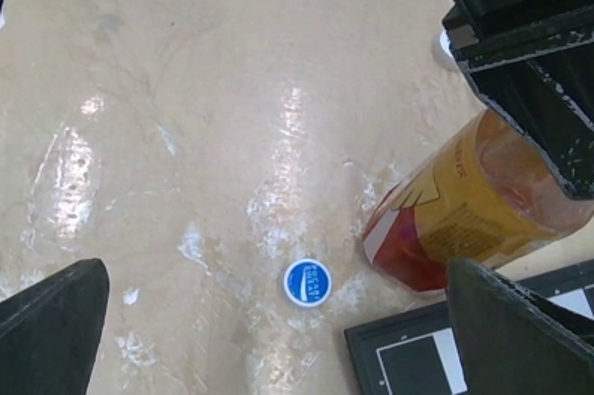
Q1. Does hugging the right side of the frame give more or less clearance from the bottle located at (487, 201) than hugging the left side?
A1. Less

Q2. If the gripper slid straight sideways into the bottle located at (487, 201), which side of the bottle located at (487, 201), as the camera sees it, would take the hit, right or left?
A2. Left

